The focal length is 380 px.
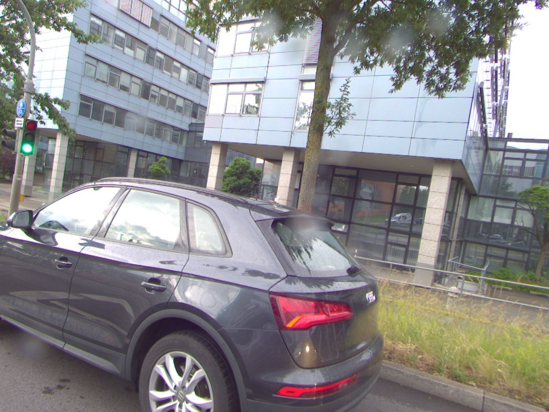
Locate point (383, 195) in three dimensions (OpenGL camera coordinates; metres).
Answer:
(6.60, 0.58, -23.69)

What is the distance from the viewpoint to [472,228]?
29221 mm

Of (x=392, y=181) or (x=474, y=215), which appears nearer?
(x=392, y=181)

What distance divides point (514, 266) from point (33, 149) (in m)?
30.2

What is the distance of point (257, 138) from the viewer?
68.3 ft

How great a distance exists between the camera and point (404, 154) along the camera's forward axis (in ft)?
55.8

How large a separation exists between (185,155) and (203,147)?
12.7 ft

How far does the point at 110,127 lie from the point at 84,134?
2.78 meters

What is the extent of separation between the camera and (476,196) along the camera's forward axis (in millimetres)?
29160

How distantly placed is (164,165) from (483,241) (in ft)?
92.3

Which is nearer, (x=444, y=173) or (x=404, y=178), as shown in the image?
(x=444, y=173)

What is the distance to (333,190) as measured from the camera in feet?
84.5

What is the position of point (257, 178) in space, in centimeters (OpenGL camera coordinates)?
(-148, 213, -3127)

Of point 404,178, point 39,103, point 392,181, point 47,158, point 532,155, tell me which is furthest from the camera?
point 47,158

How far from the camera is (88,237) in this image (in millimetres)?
2969

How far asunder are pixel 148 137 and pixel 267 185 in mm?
17724

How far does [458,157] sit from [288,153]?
812cm

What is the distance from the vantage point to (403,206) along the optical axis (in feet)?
75.5

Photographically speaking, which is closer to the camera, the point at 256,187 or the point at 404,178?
the point at 404,178

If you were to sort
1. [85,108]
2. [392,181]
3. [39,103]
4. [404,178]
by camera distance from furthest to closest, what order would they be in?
[85,108] > [404,178] > [392,181] > [39,103]

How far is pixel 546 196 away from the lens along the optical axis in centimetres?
1872

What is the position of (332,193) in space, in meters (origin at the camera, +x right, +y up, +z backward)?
(3.87, 0.83, -25.69)

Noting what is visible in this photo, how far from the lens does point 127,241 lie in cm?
298
